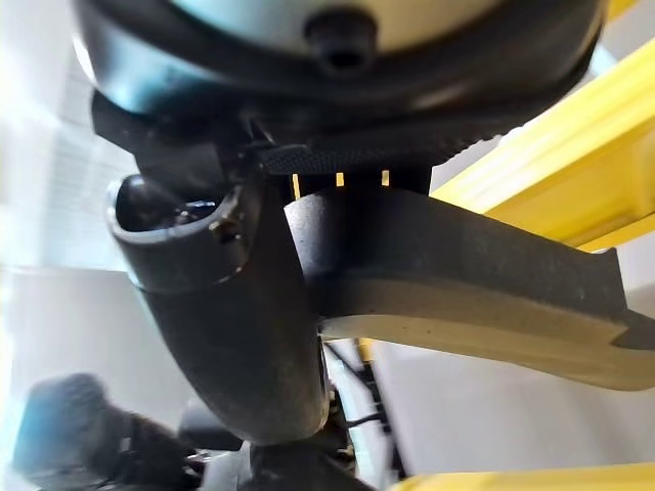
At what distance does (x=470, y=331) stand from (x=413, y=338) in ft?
0.067

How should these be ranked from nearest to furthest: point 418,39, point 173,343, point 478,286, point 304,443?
point 418,39 < point 173,343 < point 478,286 < point 304,443

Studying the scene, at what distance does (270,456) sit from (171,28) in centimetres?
18.1

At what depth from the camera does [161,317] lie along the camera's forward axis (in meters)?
0.068

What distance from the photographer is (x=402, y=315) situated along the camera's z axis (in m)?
0.102

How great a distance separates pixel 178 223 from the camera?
0.199 ft

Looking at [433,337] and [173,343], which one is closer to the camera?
[173,343]

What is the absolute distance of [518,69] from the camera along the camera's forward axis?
0.159 feet

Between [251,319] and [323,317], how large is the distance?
26 mm

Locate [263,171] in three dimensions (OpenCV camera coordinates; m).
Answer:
(-0.014, -0.019, 0.070)

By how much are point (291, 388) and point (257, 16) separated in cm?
8.7

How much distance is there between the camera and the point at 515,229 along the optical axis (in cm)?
10.6

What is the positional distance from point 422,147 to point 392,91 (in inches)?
0.62

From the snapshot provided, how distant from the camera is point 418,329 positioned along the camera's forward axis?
11.0cm

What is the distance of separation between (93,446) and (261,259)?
0.663 feet

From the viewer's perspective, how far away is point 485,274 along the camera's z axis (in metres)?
0.101

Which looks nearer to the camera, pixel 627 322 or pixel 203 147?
pixel 203 147

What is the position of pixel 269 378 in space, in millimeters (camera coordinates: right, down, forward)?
(-16, 35, 86)

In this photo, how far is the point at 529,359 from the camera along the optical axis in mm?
128

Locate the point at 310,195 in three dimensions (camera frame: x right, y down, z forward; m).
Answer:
(-0.005, -0.019, 0.096)

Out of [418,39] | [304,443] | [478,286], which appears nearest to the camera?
[418,39]

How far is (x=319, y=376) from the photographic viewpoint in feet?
0.321

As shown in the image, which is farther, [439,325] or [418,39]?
[439,325]
